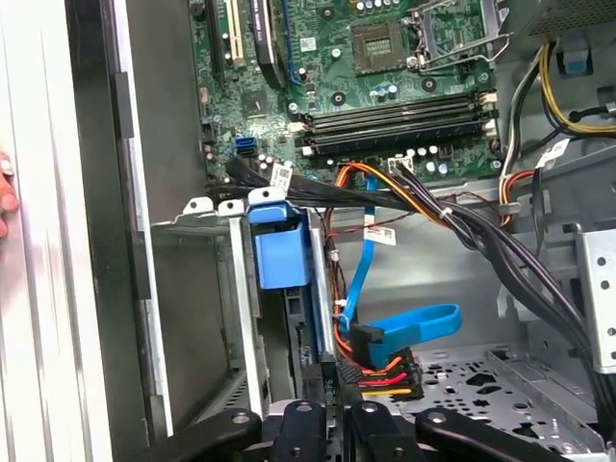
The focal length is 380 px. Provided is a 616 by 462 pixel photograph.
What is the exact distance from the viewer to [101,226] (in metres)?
0.17

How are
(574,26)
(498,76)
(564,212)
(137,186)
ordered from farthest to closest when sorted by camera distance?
(498,76)
(574,26)
(564,212)
(137,186)

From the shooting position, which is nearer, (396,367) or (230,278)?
(396,367)

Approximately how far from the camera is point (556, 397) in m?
0.23

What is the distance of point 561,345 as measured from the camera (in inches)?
10.33

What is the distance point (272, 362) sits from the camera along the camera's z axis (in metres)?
0.19

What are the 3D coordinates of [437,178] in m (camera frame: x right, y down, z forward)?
(0.107, -0.048, 0.312)

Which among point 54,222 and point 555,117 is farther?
point 54,222

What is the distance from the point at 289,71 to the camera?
0.31 meters

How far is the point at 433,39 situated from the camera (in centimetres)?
30.6

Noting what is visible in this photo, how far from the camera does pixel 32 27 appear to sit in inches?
14.76

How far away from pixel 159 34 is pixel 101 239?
159mm

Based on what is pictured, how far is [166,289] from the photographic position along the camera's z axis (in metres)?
0.24

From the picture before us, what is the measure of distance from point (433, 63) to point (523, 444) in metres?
0.30

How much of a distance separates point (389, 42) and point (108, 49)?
228 mm

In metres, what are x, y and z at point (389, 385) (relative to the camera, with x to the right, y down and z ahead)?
(0.038, 0.068, 0.174)

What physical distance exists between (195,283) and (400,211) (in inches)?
6.32

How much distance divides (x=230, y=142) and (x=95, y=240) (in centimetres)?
18.0

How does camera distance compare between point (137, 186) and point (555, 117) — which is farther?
point (555, 117)

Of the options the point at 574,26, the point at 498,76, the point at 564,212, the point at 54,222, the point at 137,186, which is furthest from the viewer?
the point at 54,222

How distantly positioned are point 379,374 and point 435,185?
7.37 inches

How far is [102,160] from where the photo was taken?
0.17m

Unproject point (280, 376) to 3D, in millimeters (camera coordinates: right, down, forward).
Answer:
(-13, 68, 185)
